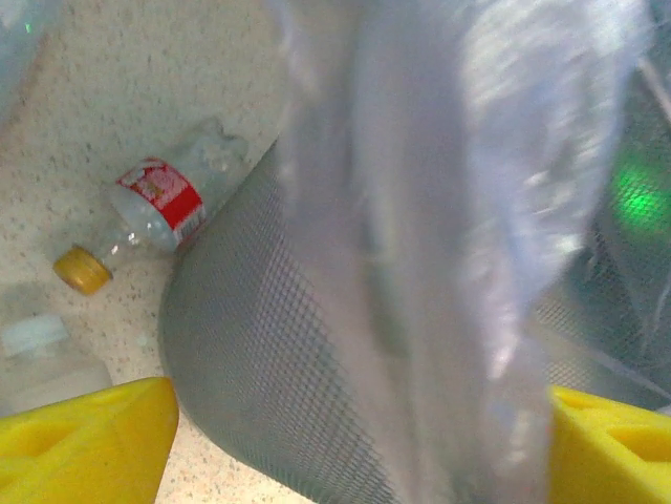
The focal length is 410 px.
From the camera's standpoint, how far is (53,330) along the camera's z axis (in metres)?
0.265

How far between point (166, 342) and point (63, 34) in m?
0.258

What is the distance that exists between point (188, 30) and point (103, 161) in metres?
0.164

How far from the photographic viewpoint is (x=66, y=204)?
0.953ft

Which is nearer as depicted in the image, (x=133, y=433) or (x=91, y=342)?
(x=133, y=433)

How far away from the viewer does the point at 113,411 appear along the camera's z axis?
2.86 inches

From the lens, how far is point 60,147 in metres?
0.297

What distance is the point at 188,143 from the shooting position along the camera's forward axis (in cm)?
35.3

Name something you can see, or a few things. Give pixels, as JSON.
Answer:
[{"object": "bin wall", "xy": [262, 347]}]

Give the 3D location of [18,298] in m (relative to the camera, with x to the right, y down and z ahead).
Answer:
(-0.205, 0.030, 0.261)

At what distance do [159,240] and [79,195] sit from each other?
0.076 meters

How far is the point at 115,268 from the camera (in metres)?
0.268

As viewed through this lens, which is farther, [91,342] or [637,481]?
[91,342]

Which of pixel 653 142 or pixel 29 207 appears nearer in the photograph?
pixel 653 142

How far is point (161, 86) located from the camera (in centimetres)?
35.6

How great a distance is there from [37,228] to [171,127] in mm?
133

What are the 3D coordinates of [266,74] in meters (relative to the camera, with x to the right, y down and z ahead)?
(-0.072, -0.187, 0.429)

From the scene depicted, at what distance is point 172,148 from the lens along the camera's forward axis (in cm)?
34.6
